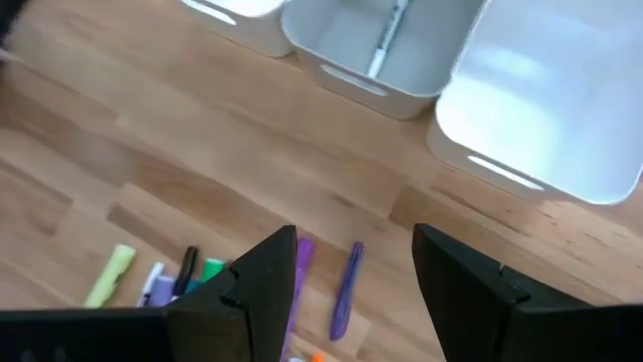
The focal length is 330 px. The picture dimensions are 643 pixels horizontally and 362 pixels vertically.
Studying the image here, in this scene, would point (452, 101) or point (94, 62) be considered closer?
point (452, 101)

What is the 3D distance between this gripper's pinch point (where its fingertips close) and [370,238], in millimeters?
198

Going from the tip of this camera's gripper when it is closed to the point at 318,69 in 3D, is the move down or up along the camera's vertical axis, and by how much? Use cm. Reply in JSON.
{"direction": "up", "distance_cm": 11.4}

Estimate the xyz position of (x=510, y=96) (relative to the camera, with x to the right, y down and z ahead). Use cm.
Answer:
(17.2, -8.1, 30.4)

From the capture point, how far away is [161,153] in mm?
331

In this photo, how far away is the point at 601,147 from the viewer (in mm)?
257

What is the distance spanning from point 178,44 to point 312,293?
0.292 m

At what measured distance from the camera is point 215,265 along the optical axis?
0.298 metres

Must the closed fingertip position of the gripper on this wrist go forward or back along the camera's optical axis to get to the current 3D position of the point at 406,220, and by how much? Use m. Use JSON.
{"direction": "forward", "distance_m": 0.192}

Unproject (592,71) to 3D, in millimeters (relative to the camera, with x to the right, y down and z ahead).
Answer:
(244, -101, 298)

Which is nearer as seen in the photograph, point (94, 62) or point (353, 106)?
point (353, 106)

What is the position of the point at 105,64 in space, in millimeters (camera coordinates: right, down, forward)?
(-241, -127, 350)

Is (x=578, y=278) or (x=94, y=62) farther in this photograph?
(x=94, y=62)

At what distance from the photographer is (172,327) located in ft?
0.121

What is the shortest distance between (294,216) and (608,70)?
314 mm

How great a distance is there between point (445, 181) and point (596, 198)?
112 millimetres

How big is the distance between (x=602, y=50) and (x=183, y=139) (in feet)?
1.343

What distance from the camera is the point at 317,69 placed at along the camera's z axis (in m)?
0.280

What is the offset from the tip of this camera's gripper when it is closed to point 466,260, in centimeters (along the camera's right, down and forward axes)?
(2.2, 0.0, -3.2)

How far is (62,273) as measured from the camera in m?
0.323

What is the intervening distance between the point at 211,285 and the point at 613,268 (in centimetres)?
35.0

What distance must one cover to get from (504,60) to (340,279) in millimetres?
258

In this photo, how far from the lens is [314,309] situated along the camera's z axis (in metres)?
0.298

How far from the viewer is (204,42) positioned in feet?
1.127

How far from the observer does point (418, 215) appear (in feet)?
0.987
